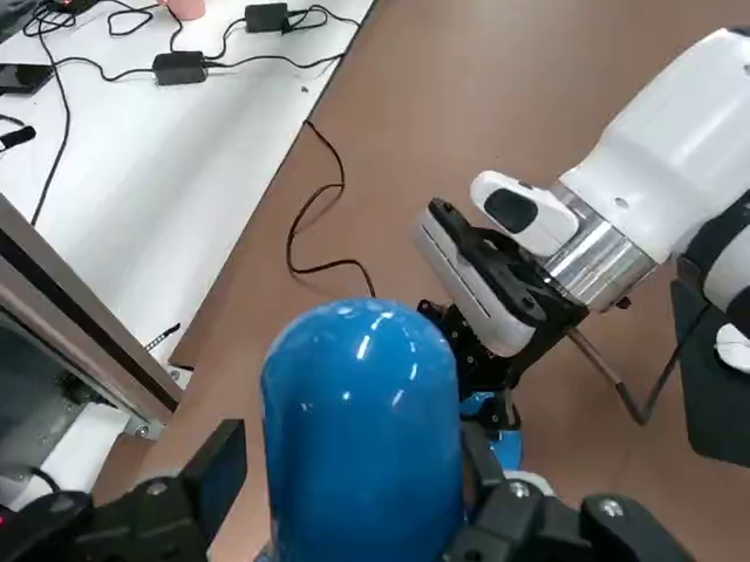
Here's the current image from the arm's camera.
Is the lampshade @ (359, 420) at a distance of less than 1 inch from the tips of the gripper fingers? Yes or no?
no

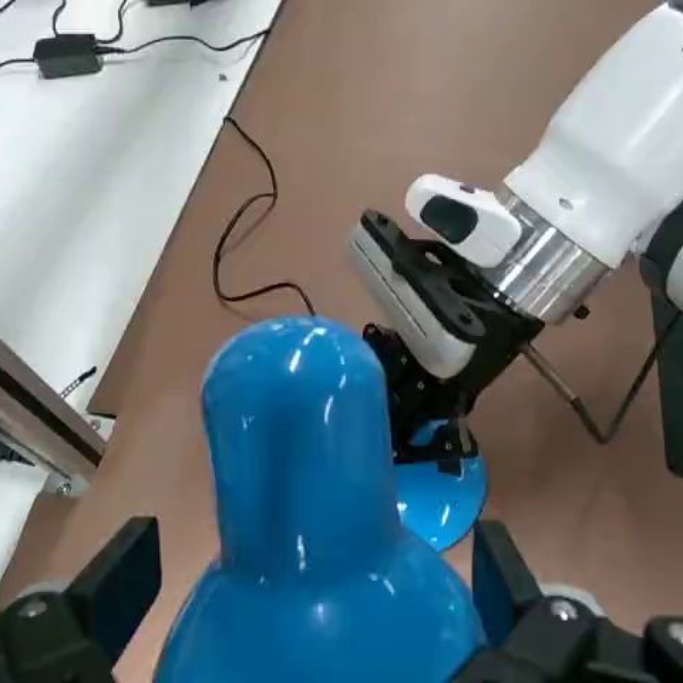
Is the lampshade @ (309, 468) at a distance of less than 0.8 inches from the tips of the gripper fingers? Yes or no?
no

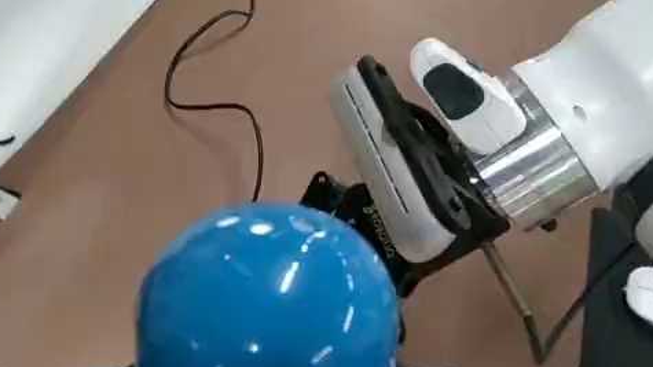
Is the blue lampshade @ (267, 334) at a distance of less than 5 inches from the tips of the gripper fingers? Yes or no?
yes

